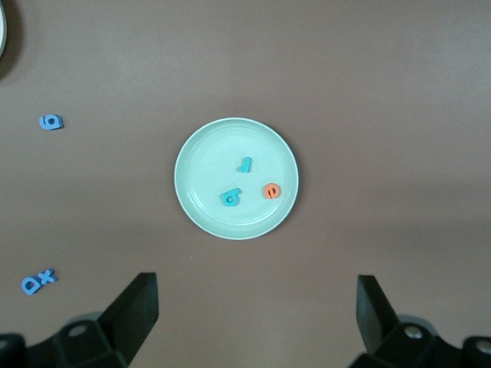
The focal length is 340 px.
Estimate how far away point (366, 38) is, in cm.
52.5
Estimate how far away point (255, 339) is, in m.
0.61
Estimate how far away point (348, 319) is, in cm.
59.2
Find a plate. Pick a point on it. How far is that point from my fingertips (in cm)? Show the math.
Where the fingertips would meet: pixel (260, 282), depth: about 16.4 cm
Plate: pixel (237, 170), depth: about 55.7 cm
Forward = object depth - fingertip depth = 55.7 - 16.4 = 39.3 cm
Right of the fingertips: about -6.4 cm
Down from the fingertips: about -4.1 cm
Distance = sqrt(forward^2 + right^2 + down^2) = sqrt(39.3^2 + (-6.4)^2 + (-4.1)^2) = 40.0 cm
